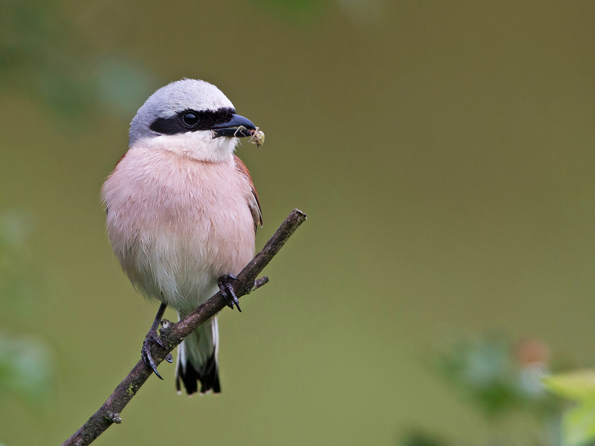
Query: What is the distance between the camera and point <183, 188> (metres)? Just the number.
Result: 0.322
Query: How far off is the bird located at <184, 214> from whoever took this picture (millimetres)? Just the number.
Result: 320
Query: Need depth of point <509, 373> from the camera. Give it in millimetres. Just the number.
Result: 301
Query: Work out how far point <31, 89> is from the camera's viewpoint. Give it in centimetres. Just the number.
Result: 33.7
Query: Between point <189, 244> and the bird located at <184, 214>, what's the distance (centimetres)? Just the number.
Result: 1.2
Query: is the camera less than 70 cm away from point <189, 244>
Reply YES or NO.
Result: YES
